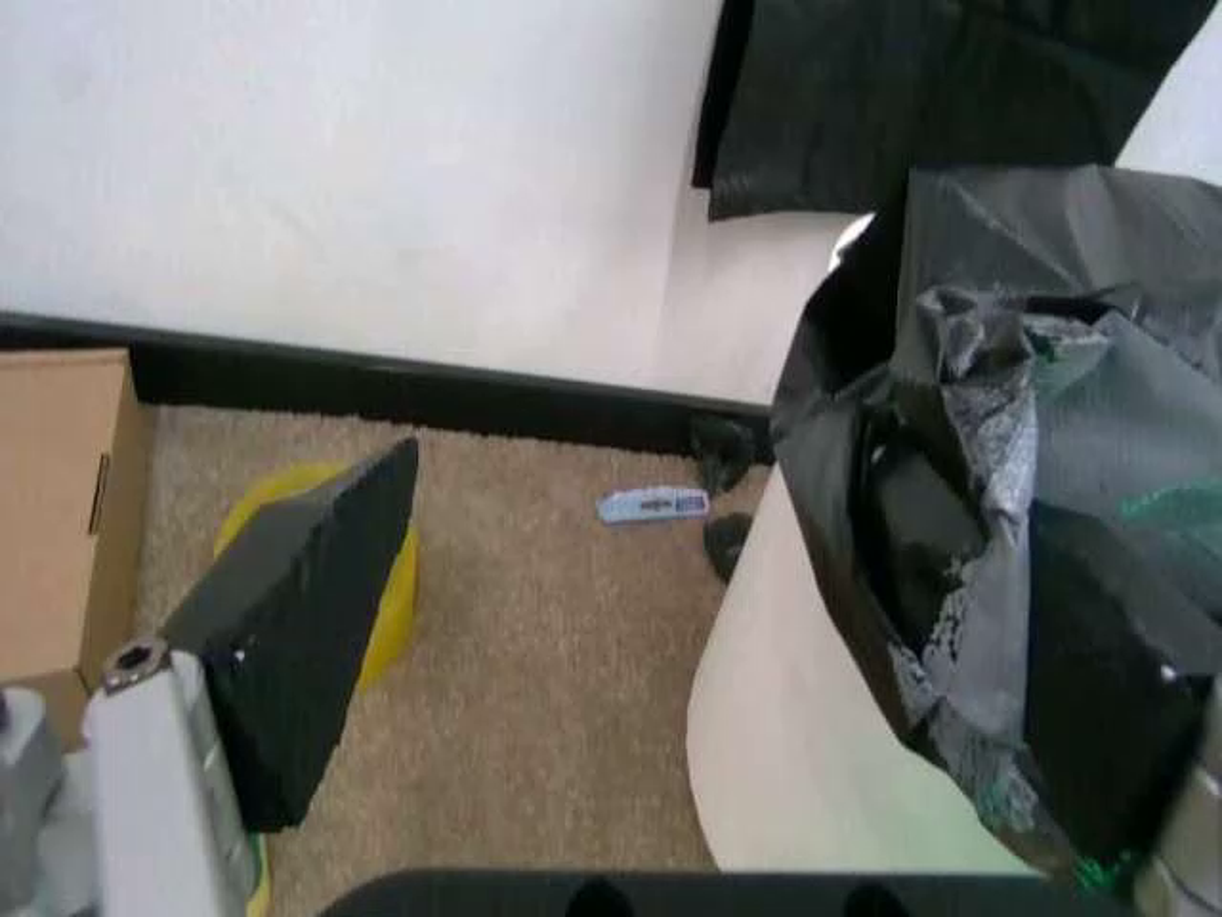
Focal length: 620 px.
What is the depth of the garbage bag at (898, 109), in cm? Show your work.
True span ≈ 30.5 cm
Edge pixels: (701, 109), (1142, 109)
Apparent span = 1142 − 701 = 441 px
Distance from the camera = focal length × true span / apparent span = 620 × 30.5 / 441 = 42.9 cm
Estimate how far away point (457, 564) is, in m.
0.467
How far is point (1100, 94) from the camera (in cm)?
41.6
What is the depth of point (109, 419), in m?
0.390
